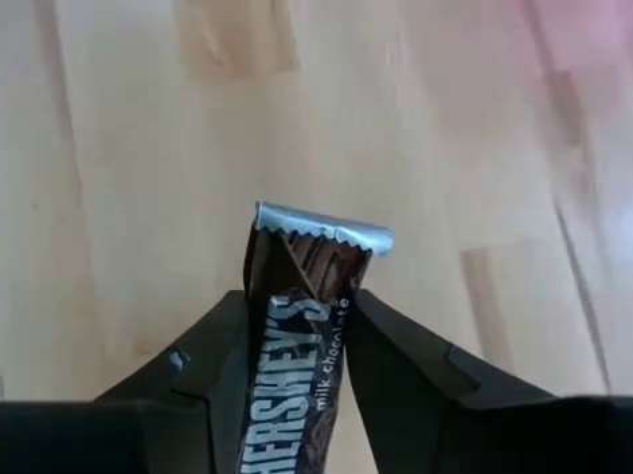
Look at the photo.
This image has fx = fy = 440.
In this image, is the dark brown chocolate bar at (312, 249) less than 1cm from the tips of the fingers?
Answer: no
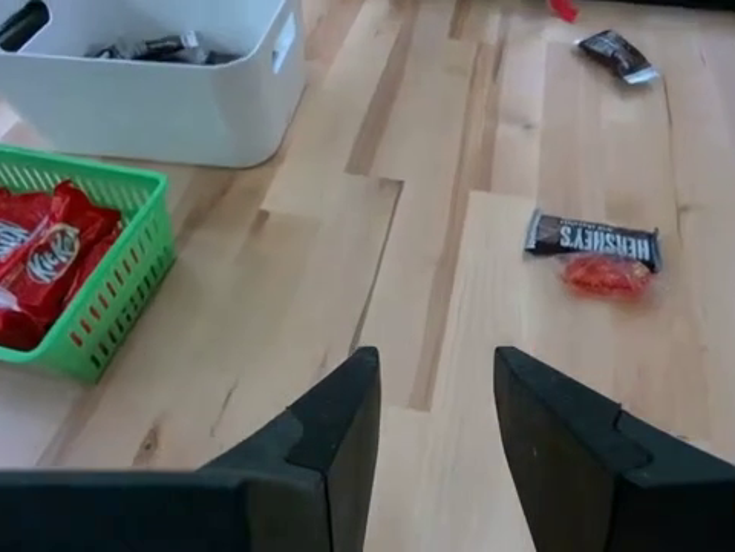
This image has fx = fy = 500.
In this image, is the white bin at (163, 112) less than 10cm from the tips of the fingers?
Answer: no
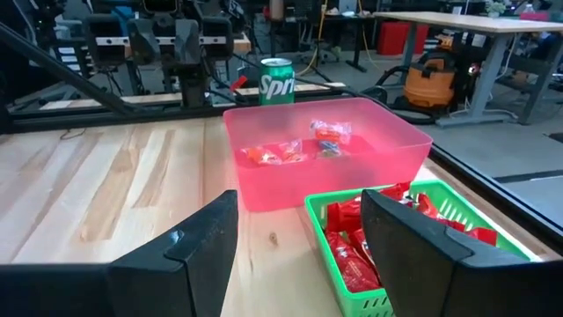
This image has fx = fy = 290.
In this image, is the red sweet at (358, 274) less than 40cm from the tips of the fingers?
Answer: yes
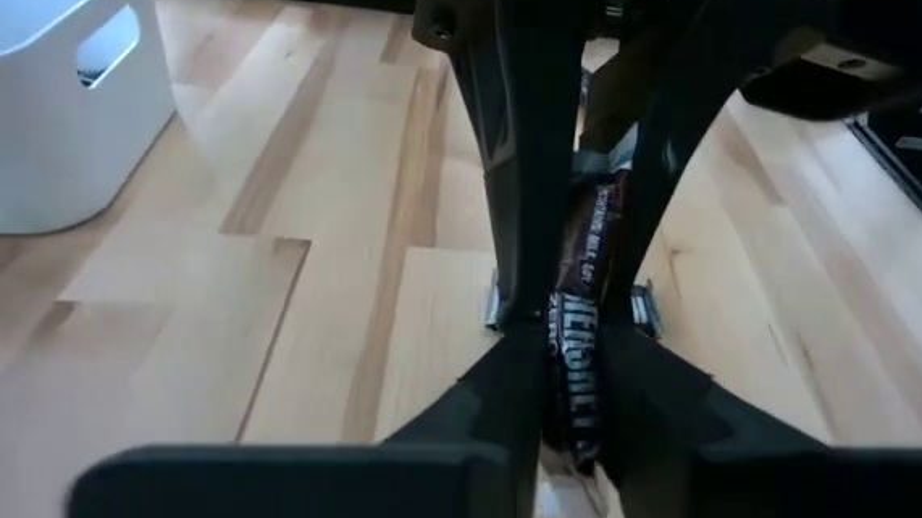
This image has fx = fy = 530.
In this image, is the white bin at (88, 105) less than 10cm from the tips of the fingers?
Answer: no
